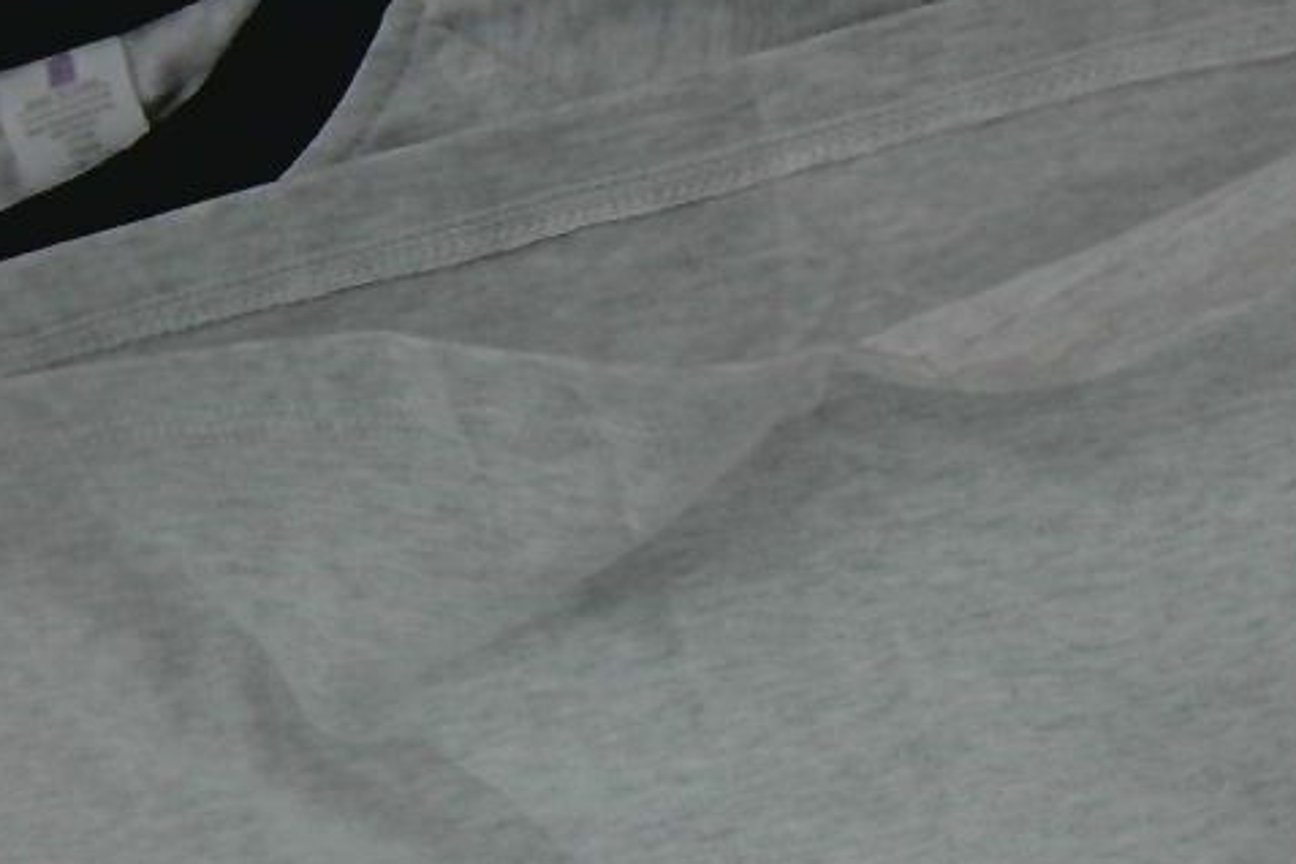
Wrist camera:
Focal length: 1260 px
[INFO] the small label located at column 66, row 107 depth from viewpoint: 9 inches
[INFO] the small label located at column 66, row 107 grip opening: 1 inch
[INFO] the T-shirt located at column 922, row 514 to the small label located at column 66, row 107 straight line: 7 inches
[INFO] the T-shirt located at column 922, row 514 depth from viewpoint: 9 inches
